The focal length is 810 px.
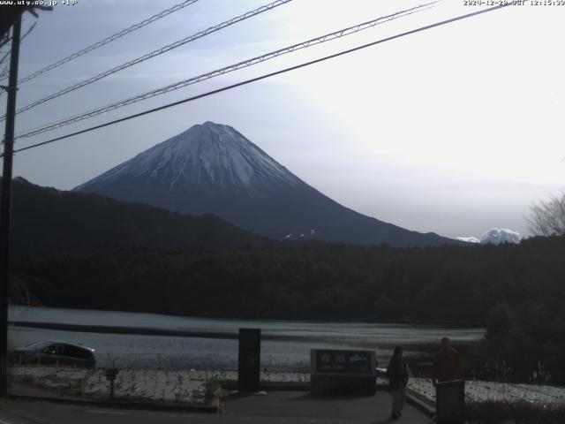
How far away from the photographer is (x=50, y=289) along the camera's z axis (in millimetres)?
27266

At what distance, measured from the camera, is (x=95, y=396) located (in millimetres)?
18281

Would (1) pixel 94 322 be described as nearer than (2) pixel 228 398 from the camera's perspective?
No

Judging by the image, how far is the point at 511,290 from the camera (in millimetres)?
72062

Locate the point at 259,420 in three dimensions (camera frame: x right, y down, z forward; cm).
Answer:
(-44, 395, 1541)

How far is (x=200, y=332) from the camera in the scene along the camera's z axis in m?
59.2

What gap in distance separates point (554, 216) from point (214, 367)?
28.5 metres

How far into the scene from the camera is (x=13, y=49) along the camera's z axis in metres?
19.0

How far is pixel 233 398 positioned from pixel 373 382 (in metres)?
3.46

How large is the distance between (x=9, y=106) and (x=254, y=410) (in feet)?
29.6

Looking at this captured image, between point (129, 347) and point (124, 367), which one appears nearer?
point (124, 367)

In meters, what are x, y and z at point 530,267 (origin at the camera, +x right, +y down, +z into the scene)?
(18.15, 4.04, 59.44)

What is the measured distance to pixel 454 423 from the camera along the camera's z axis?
13.4 meters

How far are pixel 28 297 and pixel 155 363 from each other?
11314 millimetres

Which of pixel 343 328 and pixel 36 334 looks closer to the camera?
pixel 36 334

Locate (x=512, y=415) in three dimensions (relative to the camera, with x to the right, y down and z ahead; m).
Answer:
(3.71, 3.28, 13.08)

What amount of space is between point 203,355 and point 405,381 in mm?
25152

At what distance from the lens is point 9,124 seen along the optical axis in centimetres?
1889

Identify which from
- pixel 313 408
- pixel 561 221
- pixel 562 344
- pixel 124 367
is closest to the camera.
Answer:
pixel 313 408

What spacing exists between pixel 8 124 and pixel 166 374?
850 cm

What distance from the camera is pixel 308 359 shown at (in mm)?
38812

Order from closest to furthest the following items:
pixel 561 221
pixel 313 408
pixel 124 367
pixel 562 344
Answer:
pixel 313 408
pixel 124 367
pixel 562 344
pixel 561 221

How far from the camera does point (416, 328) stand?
240ft
